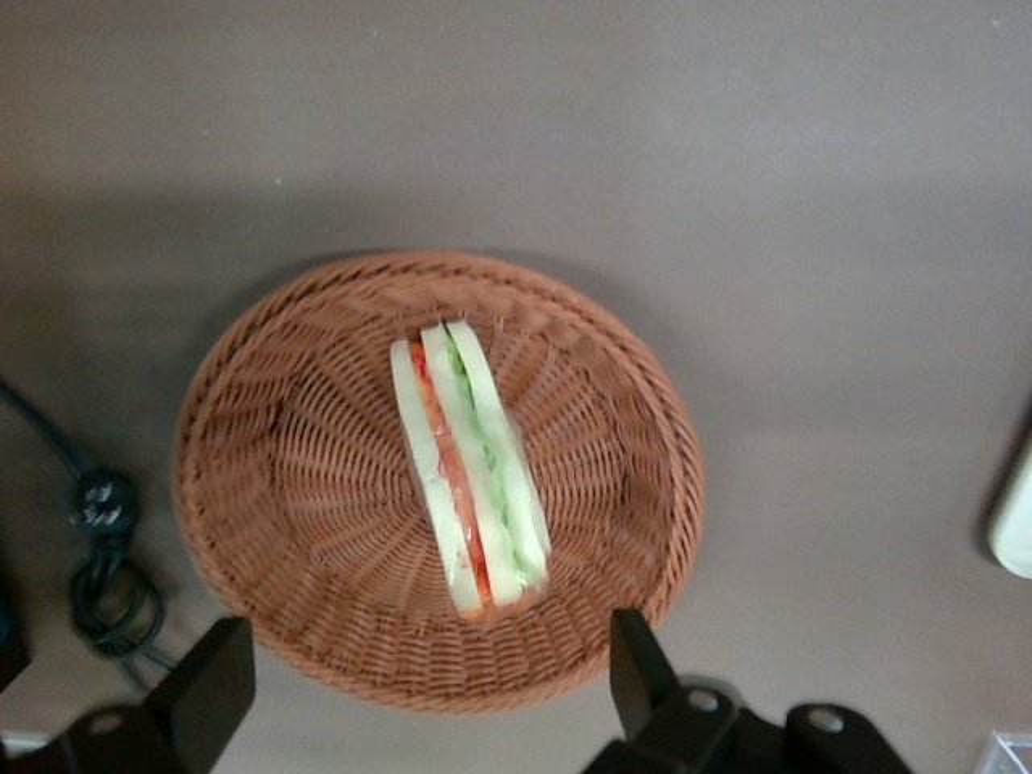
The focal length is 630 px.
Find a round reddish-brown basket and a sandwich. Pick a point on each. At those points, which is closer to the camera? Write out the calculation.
Round reddish-brown basket: pixel (274, 482), depth ≈ 38.7 cm
Sandwich: pixel (468, 478), depth ≈ 29.1 cm
Comparison: 29.1 < 38.7
Answer: sandwich
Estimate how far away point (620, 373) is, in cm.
32.2
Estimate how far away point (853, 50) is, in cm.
30.8
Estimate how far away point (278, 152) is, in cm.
32.8
